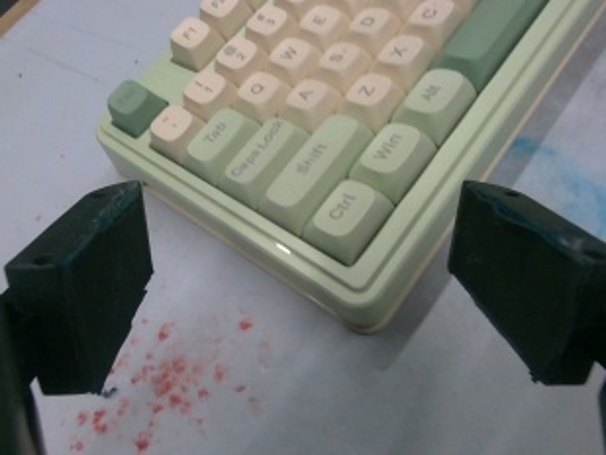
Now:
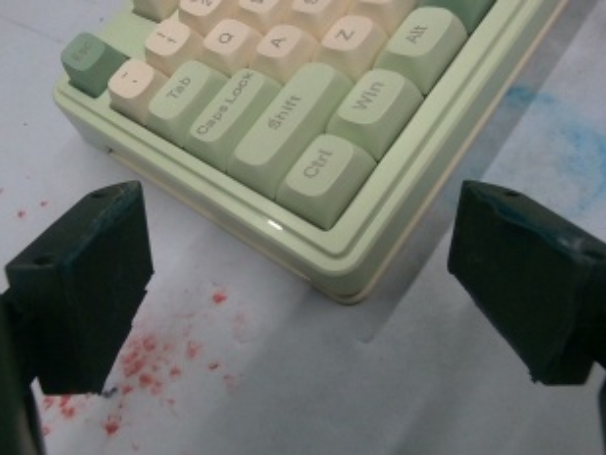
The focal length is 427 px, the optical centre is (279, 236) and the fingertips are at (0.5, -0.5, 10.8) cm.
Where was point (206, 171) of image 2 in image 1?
[239, 209]
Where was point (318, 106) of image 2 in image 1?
[343, 154]
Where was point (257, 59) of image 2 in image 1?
[287, 110]
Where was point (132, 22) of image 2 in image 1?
[171, 70]
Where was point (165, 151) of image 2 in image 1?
[200, 189]
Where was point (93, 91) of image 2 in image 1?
[133, 131]
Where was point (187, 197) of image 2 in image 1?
[219, 231]
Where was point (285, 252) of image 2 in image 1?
[309, 284]
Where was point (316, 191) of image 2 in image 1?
[341, 231]
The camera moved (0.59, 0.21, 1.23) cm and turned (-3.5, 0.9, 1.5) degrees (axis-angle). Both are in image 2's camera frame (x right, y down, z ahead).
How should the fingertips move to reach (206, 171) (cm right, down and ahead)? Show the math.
Same point in image 1: (239, 209)
Lens distortion: small
Without the rotation = (239, 209) rotated by (3.5, -0.9, -1.5) degrees = (231, 184)
Shift in x = 231 - 206 = 25 px
Pixels from centre = 231 - 279 = -48 px
Depth = (focal length * move right - pixels from centre * move ahead) / shift = (427 * 0.59 - (-48) * 1.23) / 25 = (251.93 - (-59.04)) / 25 = 310.97 / 25 = 12.4 cm
Right of the camera = (x - centre x) * depth / focal length = (206 - 279) * 12.4 / 427 = -2.1 cm
Down from the camera = (y - centre y) * depth / focal length = (171 - 236) * 12.4 / 427 = -1.9 cm
From the fingertips = (right, down, depth) - fingertips = (-2.1, -1.9, 12.4) - (0.5, -0.5, 10.8) = (-2.6, -1.4, 1.6) cm
Between the fingers? no
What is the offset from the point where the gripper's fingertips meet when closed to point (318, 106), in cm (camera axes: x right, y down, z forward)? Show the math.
Same point in image 1: (343, 154)
Lens distortion: small
Without the rotation = (343, 154) rotated by (3.5, -0.9, -1.5) degrees = (334, 125)
Shift in y = 125 - 106 = 19 px
Pixels from centre = 125 - 236 = -111 px
Depth = (focal length * move down - pixels from centre * move ahead) / shift = (427 * 0.21 - (-111) * 1.23) / 19 = (89.67 - (-136.53)) / 19 = 226.2 / 19 = 11.9 cm
Right of the camera = (x - centre x) * depth / focal length = (318 - 279) * 11.9 / 427 = 1.1 cm
Down from the camera = (y - centre y) * depth / focal length = (106 - 236) * 11.9 / 427 = -3.6 cm
From the fingertips = (right, down, depth) - fingertips = (1.1, -3.6, 11.9) - (0.5, -0.5, 10.8) = (0.6, -3.1, 1.1) cm
Between the fingers? no
